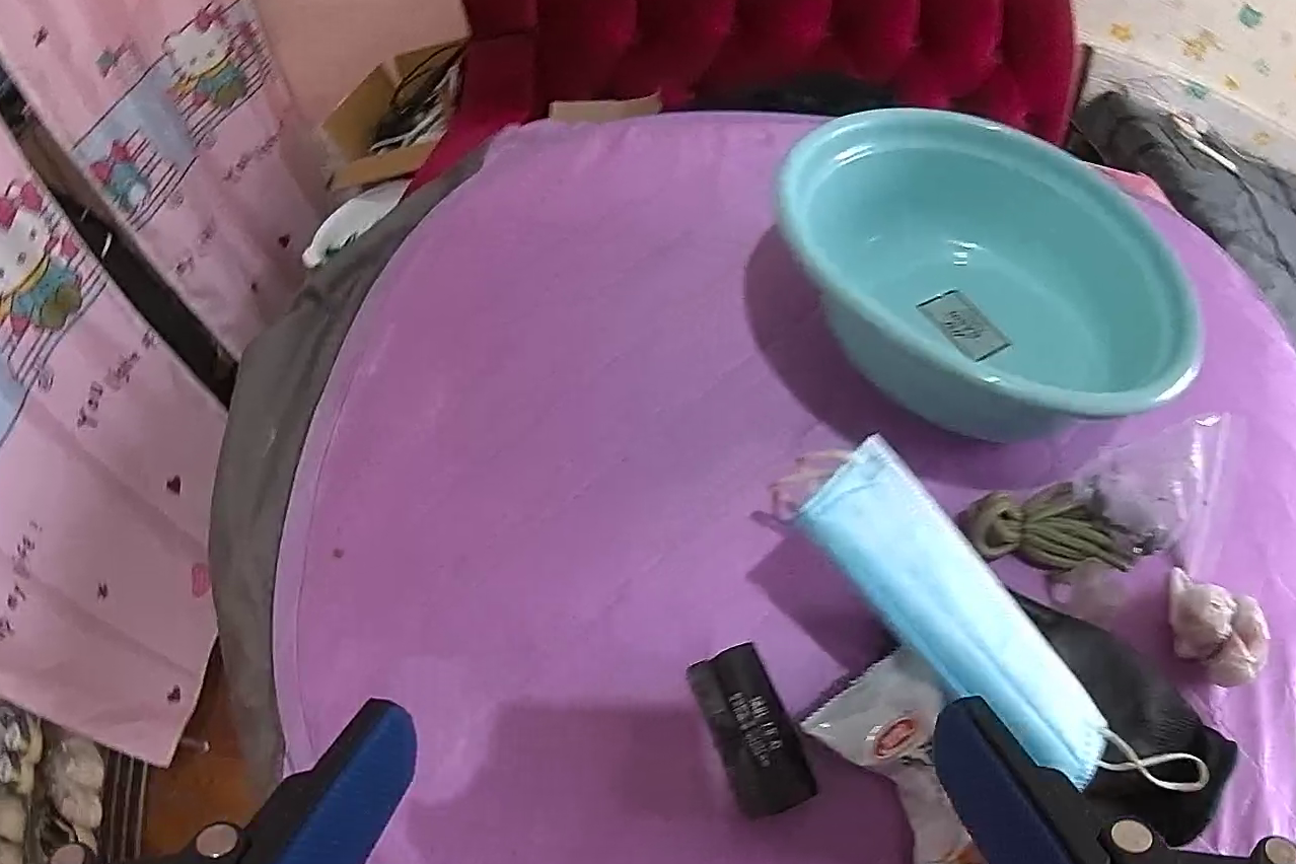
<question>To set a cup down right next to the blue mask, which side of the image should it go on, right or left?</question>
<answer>right</answer>
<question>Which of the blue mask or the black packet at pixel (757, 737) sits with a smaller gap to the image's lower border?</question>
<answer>the black packet</answer>
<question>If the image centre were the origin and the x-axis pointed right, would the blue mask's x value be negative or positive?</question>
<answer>positive</answer>
